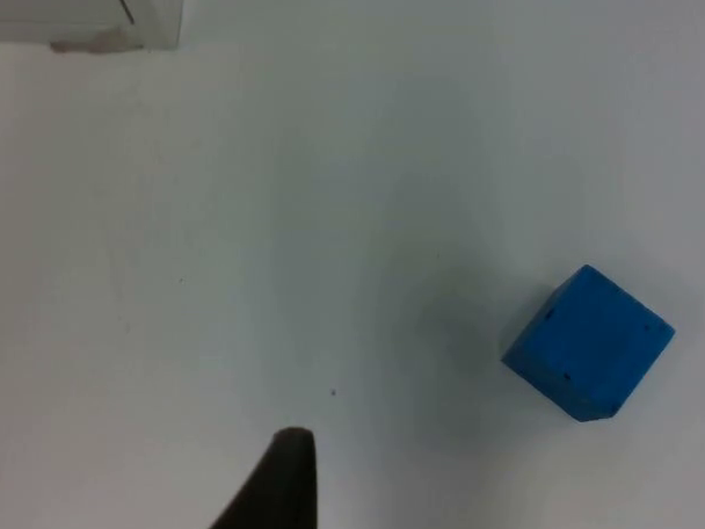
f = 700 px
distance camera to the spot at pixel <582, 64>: 40.4 cm.
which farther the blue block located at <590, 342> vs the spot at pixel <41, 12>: The spot at pixel <41, 12>.
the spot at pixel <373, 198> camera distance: 38.3 cm.
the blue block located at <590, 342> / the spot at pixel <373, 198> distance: 13.7 cm.
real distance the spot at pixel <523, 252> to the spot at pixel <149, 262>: 19.8 cm.
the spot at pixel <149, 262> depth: 37.4 cm.
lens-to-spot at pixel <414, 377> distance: 35.6 cm.
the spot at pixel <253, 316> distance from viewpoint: 36.5 cm.
